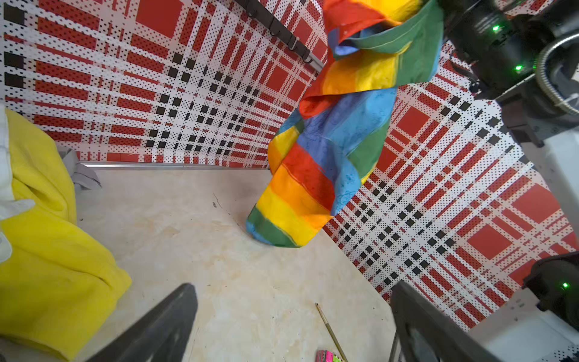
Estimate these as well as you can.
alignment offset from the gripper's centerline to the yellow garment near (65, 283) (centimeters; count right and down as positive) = [-28, 13]
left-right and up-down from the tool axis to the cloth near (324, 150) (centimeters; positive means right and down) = [7, 4]
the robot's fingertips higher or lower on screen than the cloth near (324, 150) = lower
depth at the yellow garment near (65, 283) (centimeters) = 25
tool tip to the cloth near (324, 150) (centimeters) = 33
